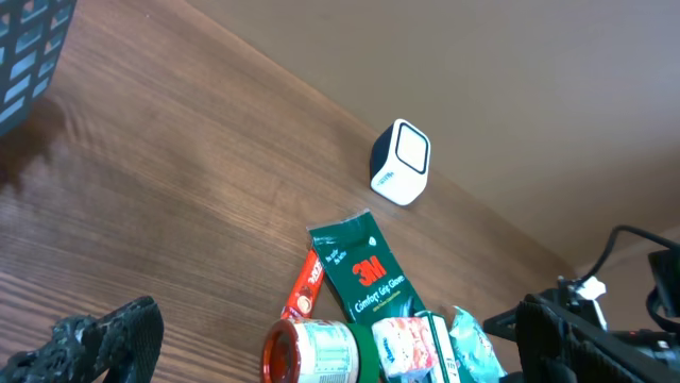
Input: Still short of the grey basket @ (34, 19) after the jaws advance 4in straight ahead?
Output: yes
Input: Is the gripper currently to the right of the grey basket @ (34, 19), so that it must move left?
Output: yes
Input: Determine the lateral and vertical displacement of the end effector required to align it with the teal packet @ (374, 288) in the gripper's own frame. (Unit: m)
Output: 0.041m to the right, 0.220m down
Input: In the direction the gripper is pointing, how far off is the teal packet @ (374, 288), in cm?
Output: 25.8cm
